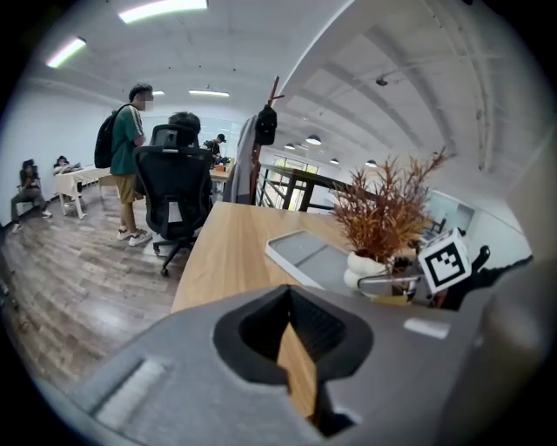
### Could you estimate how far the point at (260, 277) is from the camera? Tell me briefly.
Looks like 1.0ft.

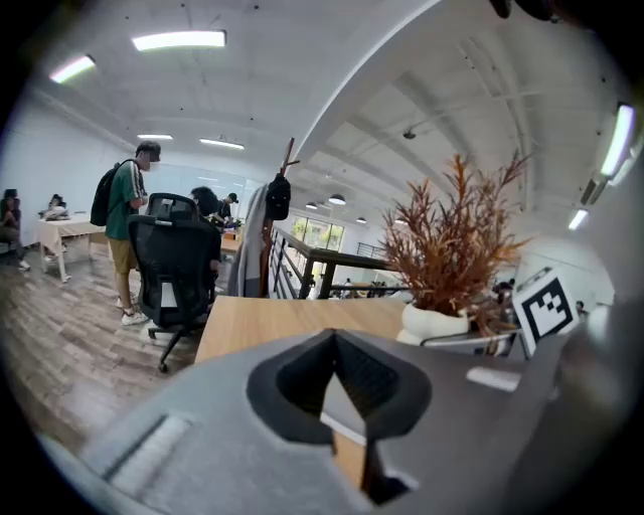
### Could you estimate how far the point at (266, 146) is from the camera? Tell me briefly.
Looks like 12.5ft.

